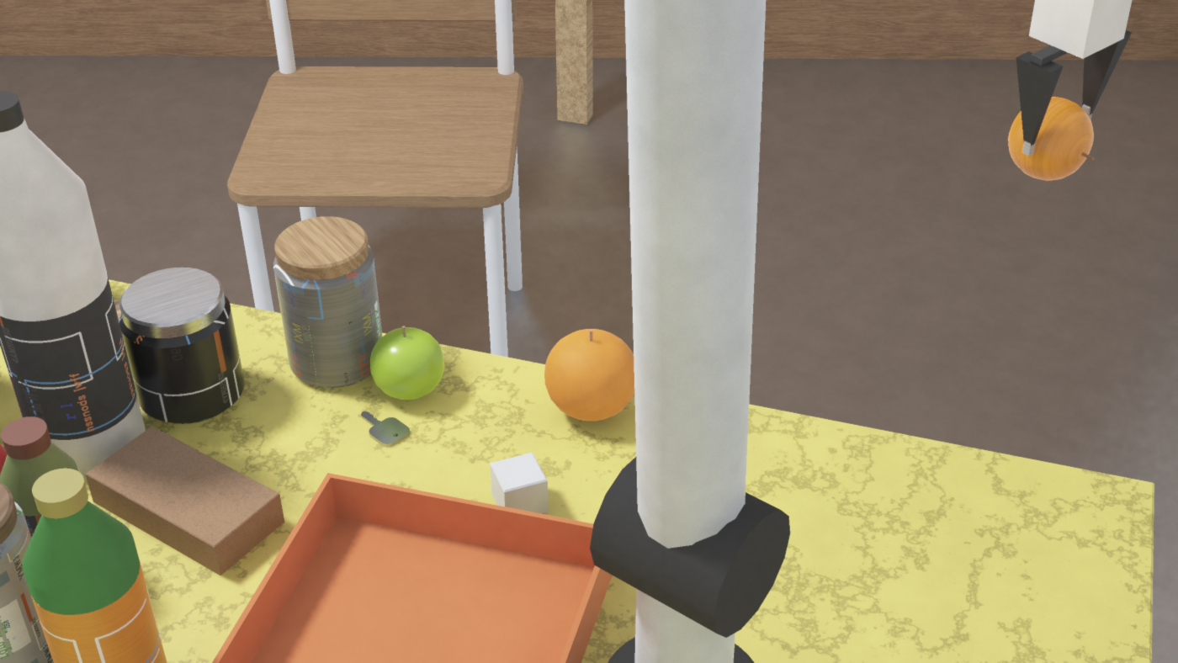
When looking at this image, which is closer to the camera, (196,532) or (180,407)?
(196,532)

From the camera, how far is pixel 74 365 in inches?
43.63

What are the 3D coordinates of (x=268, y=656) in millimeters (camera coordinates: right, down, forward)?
(-221, 225, 1021)

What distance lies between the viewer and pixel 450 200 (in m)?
2.255

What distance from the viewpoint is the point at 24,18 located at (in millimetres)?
3569

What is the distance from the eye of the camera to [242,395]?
4.105 feet

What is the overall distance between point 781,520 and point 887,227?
2220 millimetres

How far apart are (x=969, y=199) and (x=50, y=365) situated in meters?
2.336

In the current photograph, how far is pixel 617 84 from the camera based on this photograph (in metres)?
3.496

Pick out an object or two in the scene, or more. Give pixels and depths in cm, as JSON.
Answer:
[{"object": "jar", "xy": [181, 345], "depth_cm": 116.8}]

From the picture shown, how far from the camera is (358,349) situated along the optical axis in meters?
1.238

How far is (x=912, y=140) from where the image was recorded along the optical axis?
3283mm

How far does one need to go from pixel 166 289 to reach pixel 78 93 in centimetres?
248.8

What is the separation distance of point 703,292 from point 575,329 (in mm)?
2017

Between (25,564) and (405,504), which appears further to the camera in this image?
(405,504)

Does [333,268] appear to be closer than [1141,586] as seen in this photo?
No

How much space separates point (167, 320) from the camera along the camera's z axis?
1.162 metres

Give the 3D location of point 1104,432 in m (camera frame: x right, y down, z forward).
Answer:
(0.872, 0.170, 2.500)
